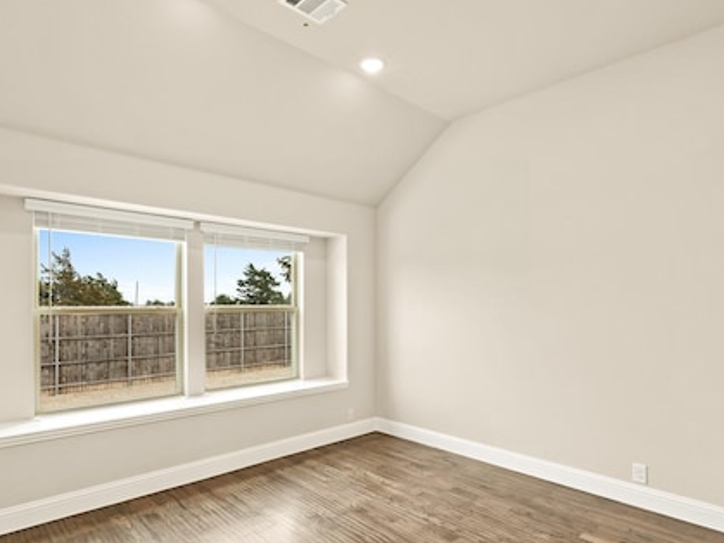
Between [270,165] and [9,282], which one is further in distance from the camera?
[270,165]

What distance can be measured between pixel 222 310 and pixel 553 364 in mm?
2883

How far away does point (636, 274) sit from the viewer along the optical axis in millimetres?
3168

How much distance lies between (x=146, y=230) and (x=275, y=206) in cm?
111

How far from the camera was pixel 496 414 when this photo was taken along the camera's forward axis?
388 centimetres

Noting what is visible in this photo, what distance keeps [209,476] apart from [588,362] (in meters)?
3.05

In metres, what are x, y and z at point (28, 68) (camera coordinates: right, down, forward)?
(-1.85, -1.12, 2.70)

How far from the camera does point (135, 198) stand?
342 centimetres

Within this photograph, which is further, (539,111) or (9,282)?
(539,111)

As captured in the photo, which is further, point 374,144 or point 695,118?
point 374,144

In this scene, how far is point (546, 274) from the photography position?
3635mm

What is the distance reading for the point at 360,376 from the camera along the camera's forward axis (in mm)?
4882

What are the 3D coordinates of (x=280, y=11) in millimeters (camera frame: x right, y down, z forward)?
(-469, -1496, 2831)

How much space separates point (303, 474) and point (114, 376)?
1685 millimetres

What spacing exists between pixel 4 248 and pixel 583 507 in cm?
425

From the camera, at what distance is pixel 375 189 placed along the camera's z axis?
4885 mm

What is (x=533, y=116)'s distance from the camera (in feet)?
12.5

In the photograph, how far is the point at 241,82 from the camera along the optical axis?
3.28 m

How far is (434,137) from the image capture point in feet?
14.9

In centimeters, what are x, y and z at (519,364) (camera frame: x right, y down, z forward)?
(130, 77, 376)

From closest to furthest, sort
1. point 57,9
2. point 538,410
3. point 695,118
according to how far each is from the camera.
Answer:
point 57,9, point 695,118, point 538,410

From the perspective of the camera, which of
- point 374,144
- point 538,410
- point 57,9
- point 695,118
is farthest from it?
point 374,144

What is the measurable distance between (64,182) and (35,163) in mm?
183
